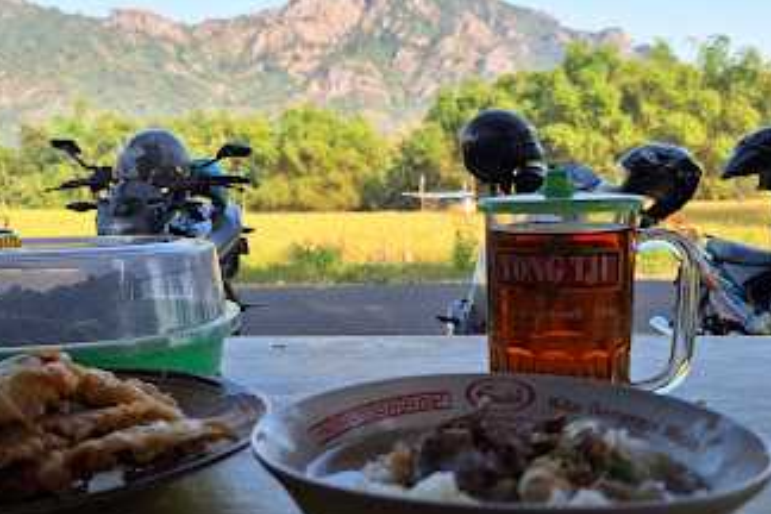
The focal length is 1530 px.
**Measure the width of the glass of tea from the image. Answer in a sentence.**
To fit around the glass of tea, the fingers should spread 4.4 inches.

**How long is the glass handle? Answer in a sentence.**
From one end to the other, the glass handle is roughly 3.4 inches.

